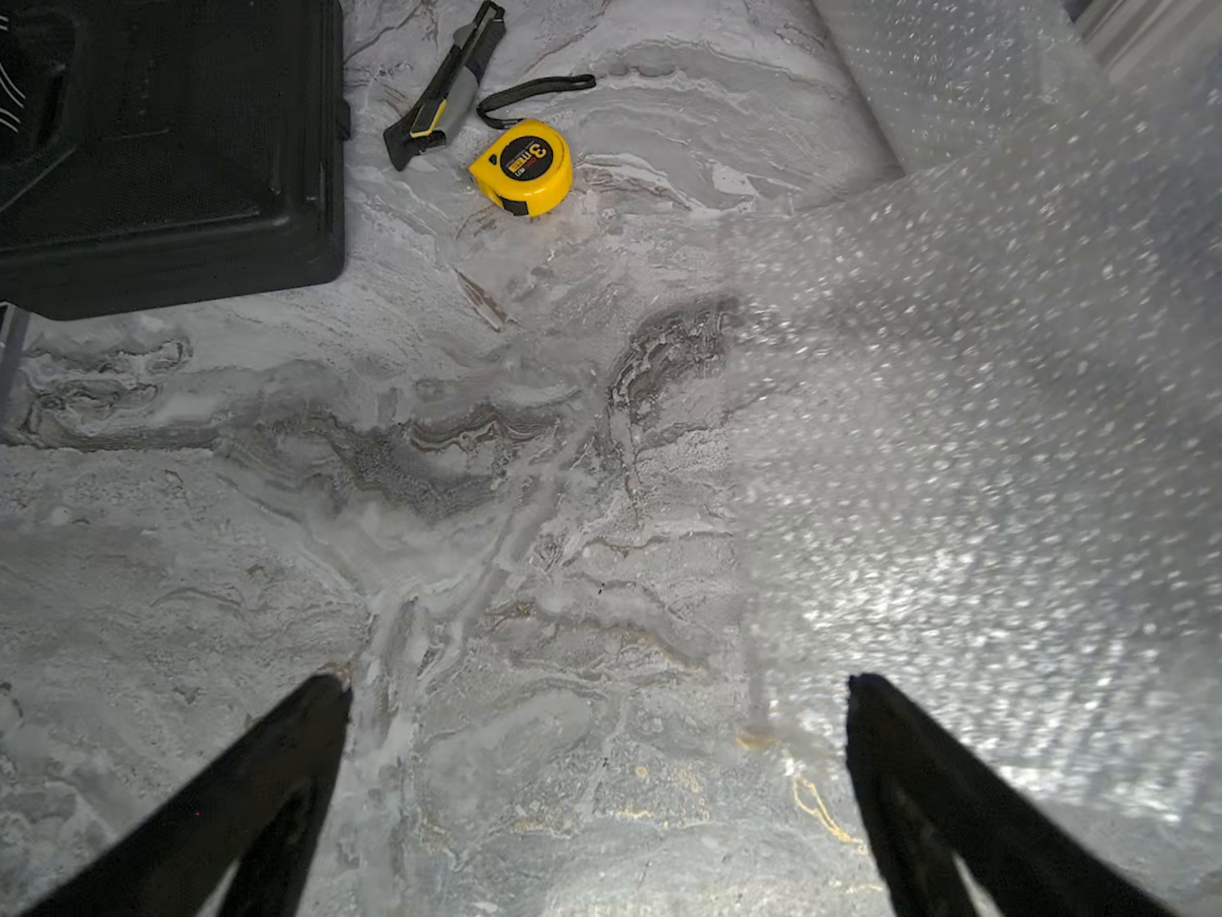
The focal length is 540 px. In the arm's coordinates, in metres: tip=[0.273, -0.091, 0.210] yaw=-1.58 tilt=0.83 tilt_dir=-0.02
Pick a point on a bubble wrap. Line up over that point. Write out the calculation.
Bubble wrap: at (1174, 666)
Spot straight below the gripper: (598, 659)
Error right in the picture ≈ 0.297 m
Error up in the picture ≈ -0.004 m
Picture right, in the arm's axes = (cos(yaw), sin(yaw)) = (cos(-1.58), sin(-1.58)) = (-0.009, -1.000)
Picture up, in the arm's axes = (-sin(yaw), cos(yaw)) = (1.000, -0.009)
Move = error right × picture right + error up × picture up = 0.297 × (-0.009, -1.000) + (-0.004) × (1.000, -0.009) = (-0.007, -0.297) m
Goal = tip + move = (0.273, -0.091) + (-0.007, -0.297) = (0.266, -0.388) m
Distance to move = √((-0.007)² + (-0.297)²) = 0.297 m
Already lined up (within 0.02 m)? 0.297 ≥ 0.02, so no
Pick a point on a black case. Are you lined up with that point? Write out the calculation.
Black case: at (164, 193)
Spot straight below the gripper: (598, 659)
Error right in the picture ≈ -0.246 m
Error up in the picture ≈ 0.230 m
Picture right, in the arm's axes = (cos(yaw), sin(yaw)) = (cos(-1.58), sin(-1.58)) = (-0.009, -1.000)
Picture up, in the arm's axes = (-sin(yaw), cos(yaw)) = (1.000, -0.009)
Move = error right × picture right + error up × picture up = -0.246 × (-0.009, -1.000) + 0.230 × (1.000, -0.009) = (0.232, 0.244) m
Goal = tip + move = (0.273, -0.091) + (0.232, 0.244) = (0.505, 0.153) m
Distance to move = √(0.232² + 0.244²) = 0.337 m
Lined up (within 0.02 m)? 0.337 ≥ 0.02, so no
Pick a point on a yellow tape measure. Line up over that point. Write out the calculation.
Yellow tape measure: at (524, 172)
Spot straight below the gripper: (598, 659)
Error right in the picture ≈ -0.047 m
Error up in the picture ≈ 0.271 m
Picture right, in the arm's axes = (cos(yaw), sin(yaw)) = (cos(-1.58), sin(-1.58)) = (-0.009, -1.000)
Picture up, in the arm's axes = (-sin(yaw), cos(yaw)) = (1.000, -0.009)
Move = error right × picture right + error up × picture up = -0.047 × (-0.009, -1.000) + 0.271 × (1.000, -0.009) = (0.271, 0.045) m
Goal = tip + move = (0.273, -0.091) + (0.271, 0.045) = (0.544, -0.046) m
Distance to move = √(0.271² + 0.045²) = 0.275 m
Already lined up (within 0.02 m)? 0.275 ≥ 0.02, so no
